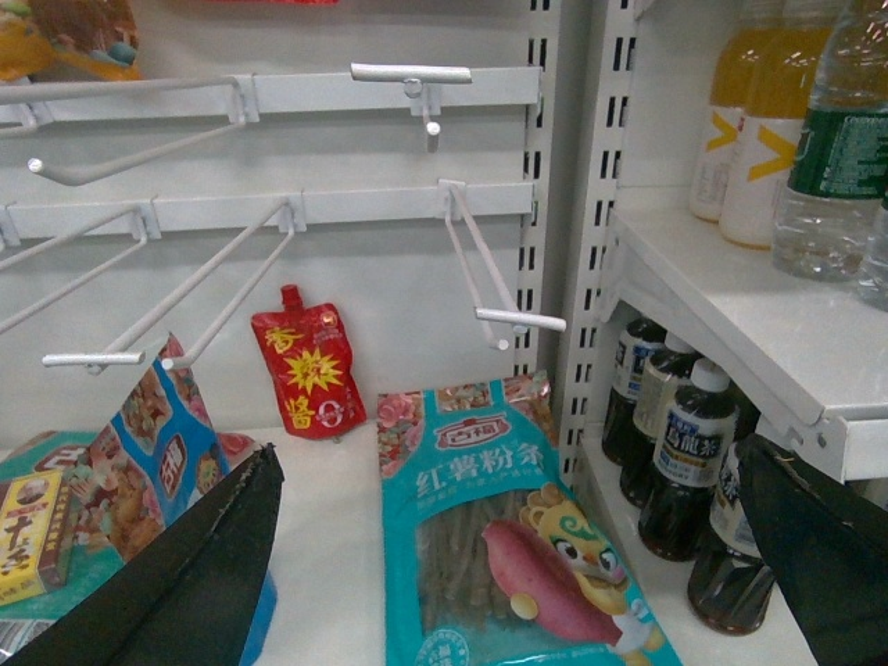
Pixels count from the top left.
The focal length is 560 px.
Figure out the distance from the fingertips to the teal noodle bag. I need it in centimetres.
35.0 cm
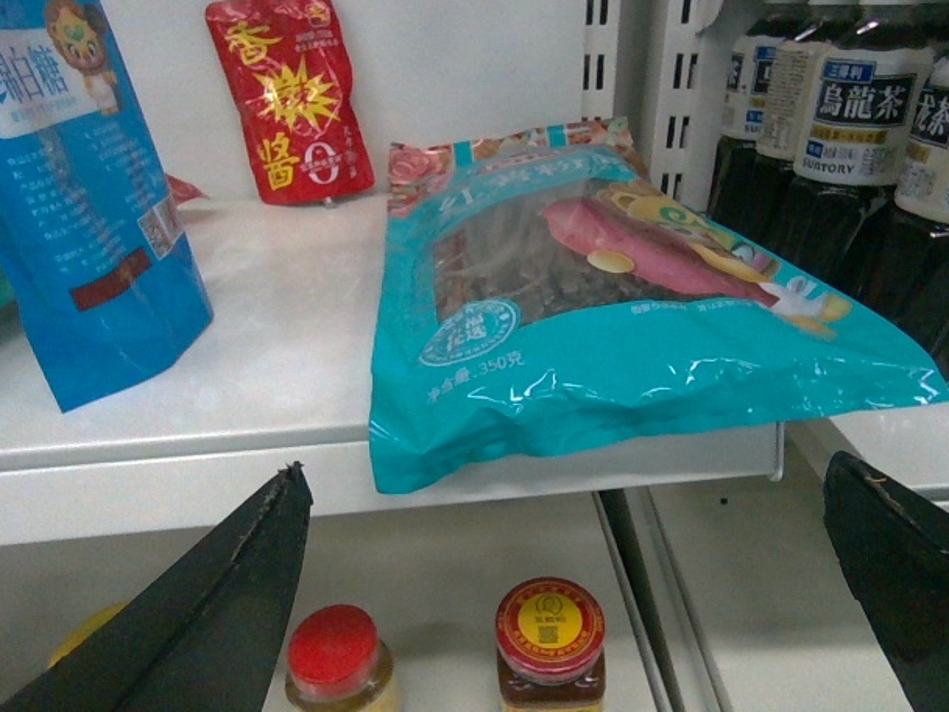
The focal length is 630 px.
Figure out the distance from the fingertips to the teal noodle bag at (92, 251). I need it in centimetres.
23.2 cm
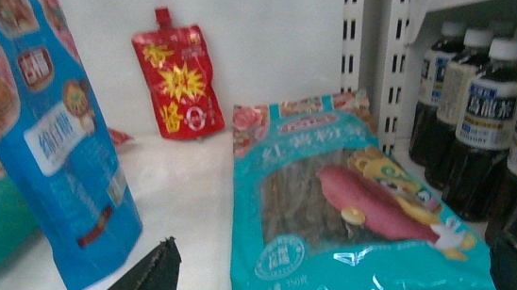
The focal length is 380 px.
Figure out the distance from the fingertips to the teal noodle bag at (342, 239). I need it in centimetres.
19.5 cm
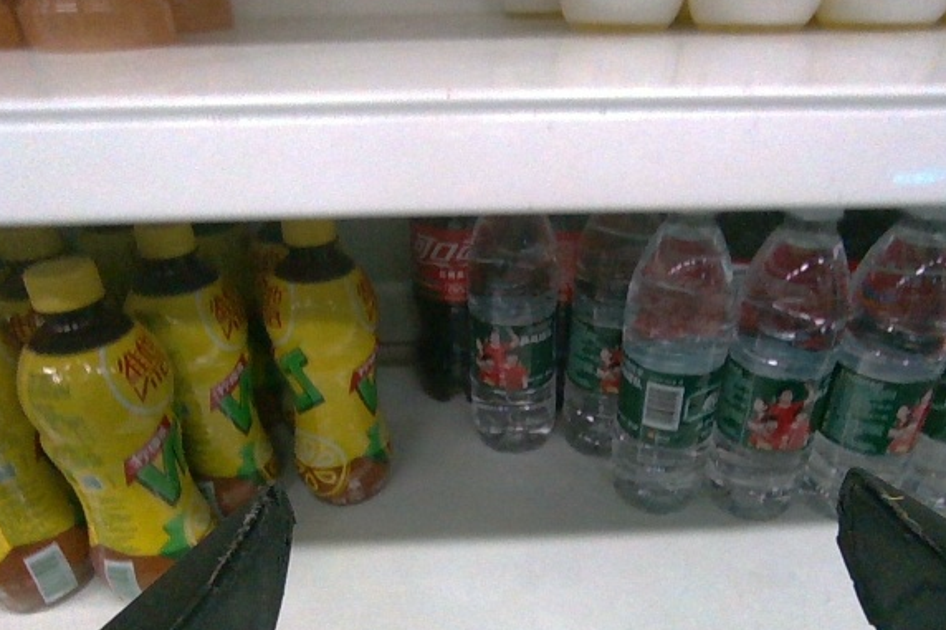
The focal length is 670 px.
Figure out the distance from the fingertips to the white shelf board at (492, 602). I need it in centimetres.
31.3 cm
